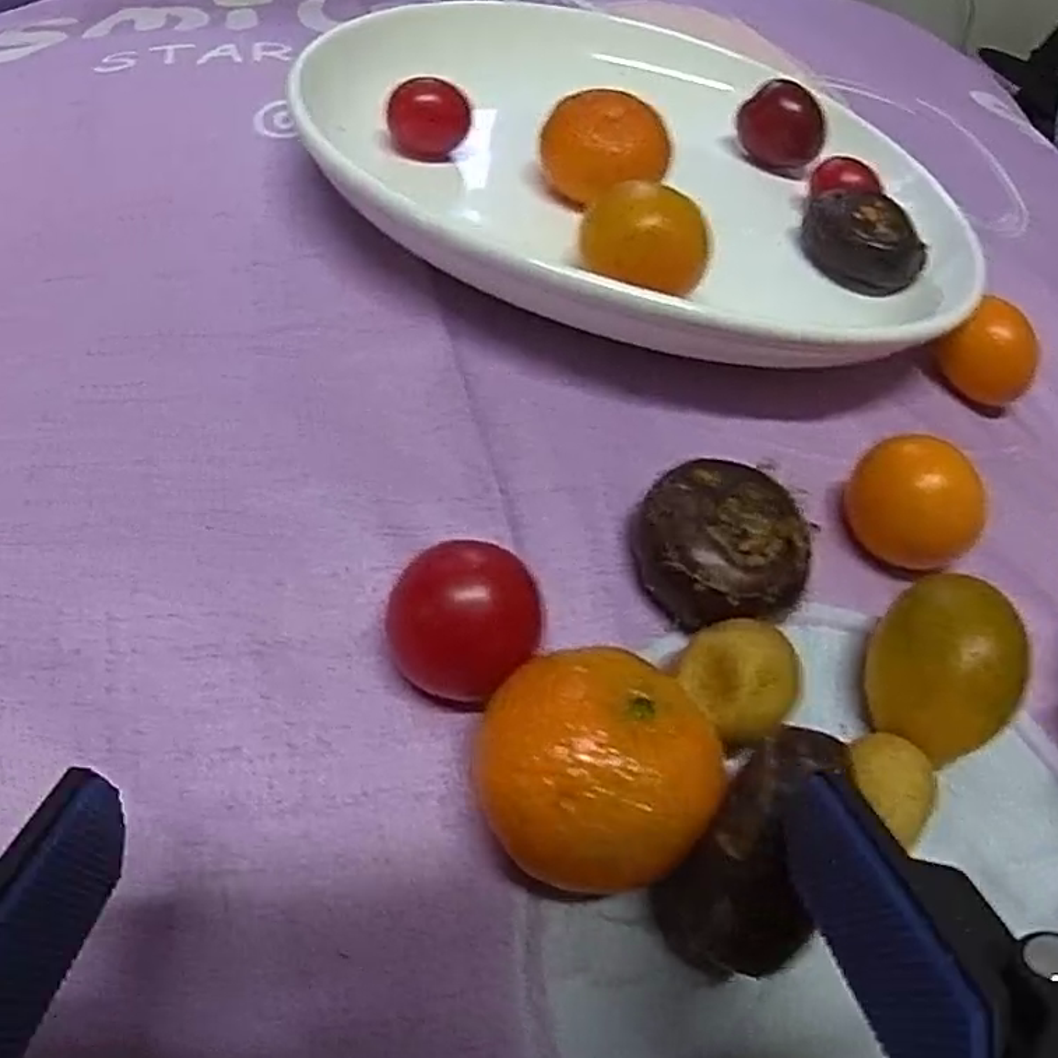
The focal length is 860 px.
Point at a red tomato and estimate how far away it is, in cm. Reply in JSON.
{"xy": [461, 605], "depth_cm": 14.9}
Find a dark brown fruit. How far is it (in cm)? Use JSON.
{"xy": [717, 537], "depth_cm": 17.2}
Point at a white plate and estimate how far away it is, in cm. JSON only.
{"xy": [547, 58], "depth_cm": 33.8}
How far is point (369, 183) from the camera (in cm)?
20.9
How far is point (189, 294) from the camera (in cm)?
22.4
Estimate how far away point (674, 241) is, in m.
0.21
